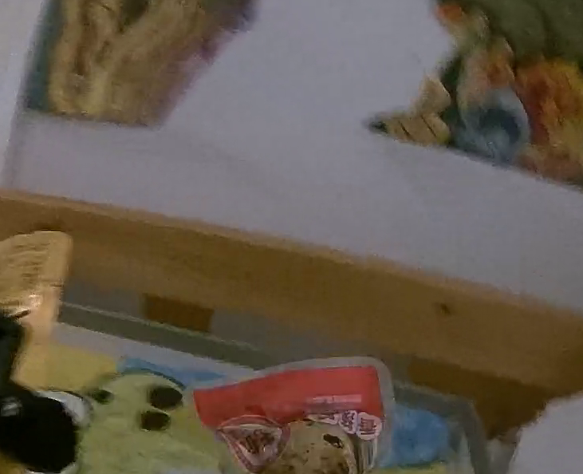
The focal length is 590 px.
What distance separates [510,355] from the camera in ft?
1.208

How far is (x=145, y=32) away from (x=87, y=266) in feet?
0.642

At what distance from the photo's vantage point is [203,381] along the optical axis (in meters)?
0.373

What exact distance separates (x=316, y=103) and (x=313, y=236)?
4.04 inches

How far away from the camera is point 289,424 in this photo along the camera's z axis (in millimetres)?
152

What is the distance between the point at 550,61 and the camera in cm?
41.8

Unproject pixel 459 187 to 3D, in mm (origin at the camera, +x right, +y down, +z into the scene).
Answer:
(125, -40, 437)

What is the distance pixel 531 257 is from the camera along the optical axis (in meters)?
0.432

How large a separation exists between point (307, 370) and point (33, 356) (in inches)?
3.34

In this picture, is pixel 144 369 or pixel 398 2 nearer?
pixel 144 369

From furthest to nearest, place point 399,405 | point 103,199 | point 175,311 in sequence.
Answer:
point 103,199
point 175,311
point 399,405

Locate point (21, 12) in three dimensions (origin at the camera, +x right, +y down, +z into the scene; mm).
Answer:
(-241, -214, 474)

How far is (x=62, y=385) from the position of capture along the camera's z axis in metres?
0.358

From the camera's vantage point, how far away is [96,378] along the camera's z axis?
14.45 inches

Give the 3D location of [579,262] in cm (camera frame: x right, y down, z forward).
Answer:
(22.1, 1.2, 42.6)

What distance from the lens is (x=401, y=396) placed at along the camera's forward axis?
0.364m

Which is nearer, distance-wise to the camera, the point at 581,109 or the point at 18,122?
the point at 581,109

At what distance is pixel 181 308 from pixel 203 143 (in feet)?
0.444

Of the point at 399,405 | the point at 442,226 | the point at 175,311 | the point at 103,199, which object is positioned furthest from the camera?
the point at 103,199

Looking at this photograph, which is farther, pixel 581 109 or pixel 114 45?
pixel 114 45

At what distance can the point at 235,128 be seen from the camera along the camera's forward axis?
0.459 metres

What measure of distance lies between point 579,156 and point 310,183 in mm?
208

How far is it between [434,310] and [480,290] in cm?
3.4
